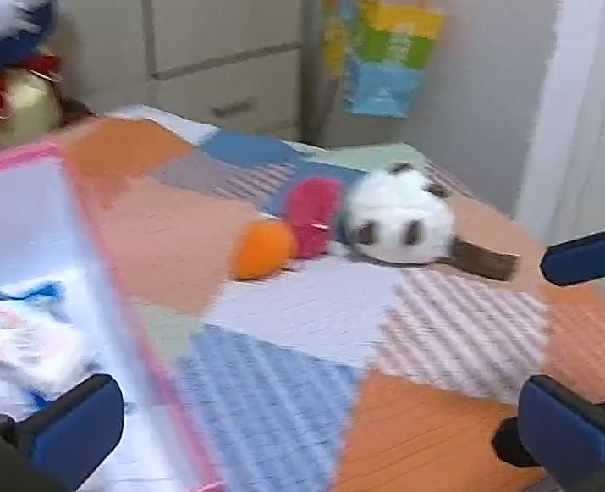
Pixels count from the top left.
Tell me which of the spot at pixel (274, 432) and the red fuzzy toy at (312, 207) is more distant from the lens. Reply in plain English. the red fuzzy toy at (312, 207)
Okay, the colourful bag at (380, 42) versus the orange ball at (263, 250): which one's closer to the camera? Reply in plain English. That's the orange ball.
How far is the spot at pixel (156, 326) located from the tissue pack at (24, 339), in millimetres? Reply in plain English. I get 106 mm.
Find the difference in distance from the camera, the panda plush at (397, 220) versus the tissue pack at (24, 339). Report lengths in millimetres. Reply in plain English. Roughly 117 mm farther from the camera.
How far is it from the colourful bag at (380, 42) over to the orange ball at (263, 250), in millimetres? Reply in plain English. 549 mm
What's the length of the vector from the spot at pixel (274, 432) to the red fuzzy toy at (312, 207), in millimetres? Reply in plain English. I'd say 183 mm.
What is the depth separation between the spot at pixel (320, 300) and the spot at pixel (373, 0), the farther of the two, in millimetres? Reply in plain English. Roughly 411 mm.
What is the Euclidean distance between the panda plush at (397, 220) and the spot at pixel (508, 51), in millimetres? Reply in plain English. Close to 503 mm.
